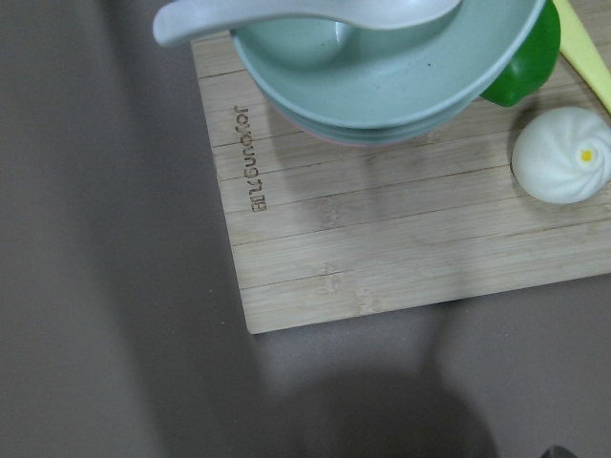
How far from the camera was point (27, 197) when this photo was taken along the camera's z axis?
31.5 centimetres

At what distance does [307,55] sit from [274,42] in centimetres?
2.1

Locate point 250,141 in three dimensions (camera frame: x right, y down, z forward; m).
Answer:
(-0.037, -0.057, 0.293)

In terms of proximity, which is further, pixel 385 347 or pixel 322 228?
pixel 385 347

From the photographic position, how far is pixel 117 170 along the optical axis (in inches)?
12.28

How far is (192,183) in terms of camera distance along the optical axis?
31.3 cm

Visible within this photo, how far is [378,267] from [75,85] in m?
0.244

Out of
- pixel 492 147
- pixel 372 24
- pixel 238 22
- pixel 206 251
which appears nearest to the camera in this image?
pixel 238 22

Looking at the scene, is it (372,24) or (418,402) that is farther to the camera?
(418,402)

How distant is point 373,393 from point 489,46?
24.9 cm

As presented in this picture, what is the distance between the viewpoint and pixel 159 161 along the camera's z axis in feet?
1.020

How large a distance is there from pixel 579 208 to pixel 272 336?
231mm

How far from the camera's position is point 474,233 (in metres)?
0.301

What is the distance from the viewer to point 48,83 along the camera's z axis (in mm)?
305

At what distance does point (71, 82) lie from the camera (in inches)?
12.00

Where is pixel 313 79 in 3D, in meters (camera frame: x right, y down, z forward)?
(0.004, -0.077, 0.228)

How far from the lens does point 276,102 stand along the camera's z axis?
7.70 inches

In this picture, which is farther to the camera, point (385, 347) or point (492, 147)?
point (385, 347)

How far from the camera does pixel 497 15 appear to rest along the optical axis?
191 millimetres

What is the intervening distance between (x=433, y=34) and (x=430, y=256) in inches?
5.64

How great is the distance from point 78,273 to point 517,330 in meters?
0.324

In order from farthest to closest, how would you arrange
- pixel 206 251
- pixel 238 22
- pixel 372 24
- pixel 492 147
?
pixel 206 251, pixel 492 147, pixel 372 24, pixel 238 22

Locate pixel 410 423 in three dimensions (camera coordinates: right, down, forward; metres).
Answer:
(0.078, 0.148, 0.334)
